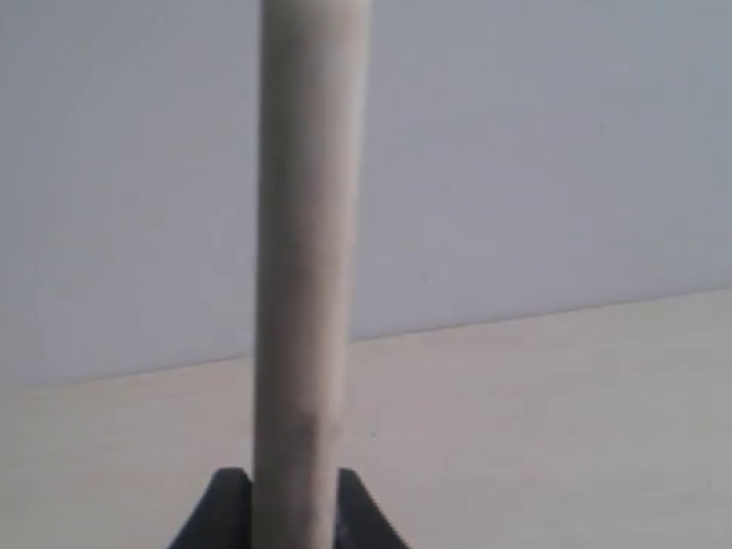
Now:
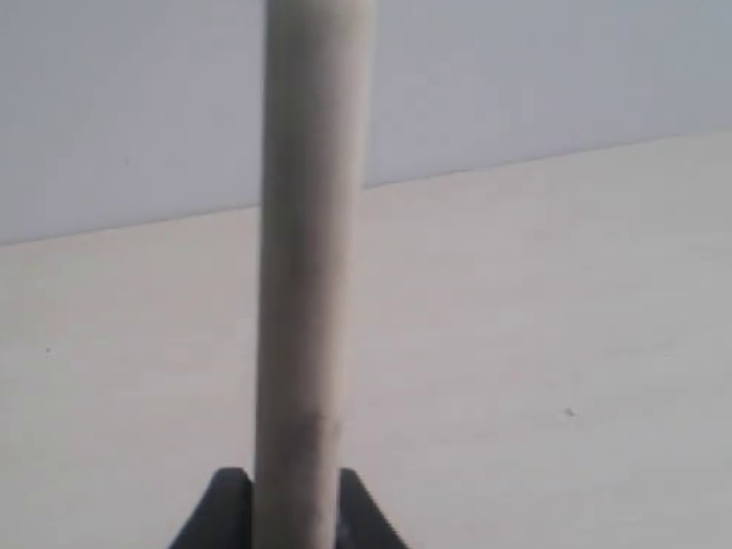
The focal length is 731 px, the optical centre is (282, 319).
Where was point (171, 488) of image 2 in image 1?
out of view
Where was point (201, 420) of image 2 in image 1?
[510, 505]
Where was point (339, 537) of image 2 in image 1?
on the gripper
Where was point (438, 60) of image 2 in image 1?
[725, 186]
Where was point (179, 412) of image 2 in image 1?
[490, 497]
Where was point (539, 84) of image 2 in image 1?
out of view
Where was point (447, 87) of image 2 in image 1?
out of view
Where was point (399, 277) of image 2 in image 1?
[690, 388]
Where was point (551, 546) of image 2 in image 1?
out of view
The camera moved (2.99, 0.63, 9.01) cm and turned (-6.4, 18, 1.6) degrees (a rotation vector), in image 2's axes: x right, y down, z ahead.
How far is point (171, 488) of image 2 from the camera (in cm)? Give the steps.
In image 1: out of view, so can't triangulate
Depth by eye ≈ 28.6 cm
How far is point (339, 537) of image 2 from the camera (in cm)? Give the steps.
In image 1: it moves with the camera, so can't triangulate
Depth by eye ≈ 9.4 cm
